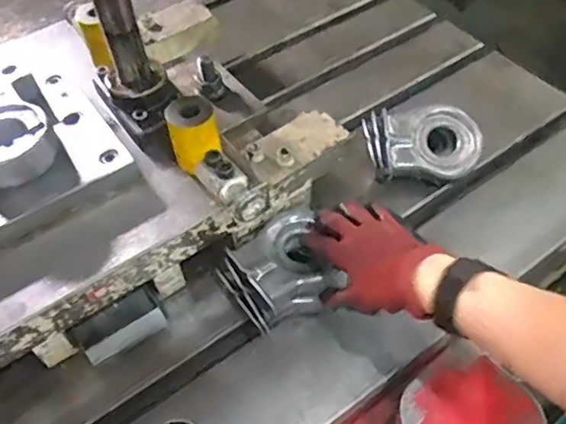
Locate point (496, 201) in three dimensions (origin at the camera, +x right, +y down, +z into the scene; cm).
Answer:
(26.9, -1.3, 69.9)

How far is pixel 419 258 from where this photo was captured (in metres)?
0.48

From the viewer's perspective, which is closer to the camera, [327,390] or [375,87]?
[327,390]

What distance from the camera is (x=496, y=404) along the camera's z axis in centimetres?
52.8

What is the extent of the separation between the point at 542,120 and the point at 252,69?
0.44 meters

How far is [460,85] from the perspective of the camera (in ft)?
2.78

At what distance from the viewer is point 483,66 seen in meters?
0.84

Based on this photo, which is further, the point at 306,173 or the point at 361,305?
the point at 306,173

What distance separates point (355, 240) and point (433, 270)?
0.09 meters

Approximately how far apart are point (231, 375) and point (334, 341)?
11.4 cm

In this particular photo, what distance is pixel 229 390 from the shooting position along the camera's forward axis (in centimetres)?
57.1

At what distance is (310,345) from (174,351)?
0.15m

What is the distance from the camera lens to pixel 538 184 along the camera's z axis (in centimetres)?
71.5

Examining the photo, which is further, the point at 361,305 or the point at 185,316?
the point at 185,316

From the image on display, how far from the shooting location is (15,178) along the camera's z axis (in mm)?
579

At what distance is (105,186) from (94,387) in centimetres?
21.3

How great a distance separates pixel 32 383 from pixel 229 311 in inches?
8.52

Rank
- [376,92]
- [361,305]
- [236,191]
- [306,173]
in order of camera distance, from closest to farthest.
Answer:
[361,305]
[236,191]
[306,173]
[376,92]

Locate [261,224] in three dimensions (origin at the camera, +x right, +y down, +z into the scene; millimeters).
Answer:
(-25, 15, 647)

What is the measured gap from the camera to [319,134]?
2.154ft

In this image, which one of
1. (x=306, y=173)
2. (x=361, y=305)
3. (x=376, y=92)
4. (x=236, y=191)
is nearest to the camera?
(x=361, y=305)

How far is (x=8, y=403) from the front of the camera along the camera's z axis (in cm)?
56.5

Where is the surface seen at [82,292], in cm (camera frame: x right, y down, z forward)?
(-19.4, 7.8, 53.5)
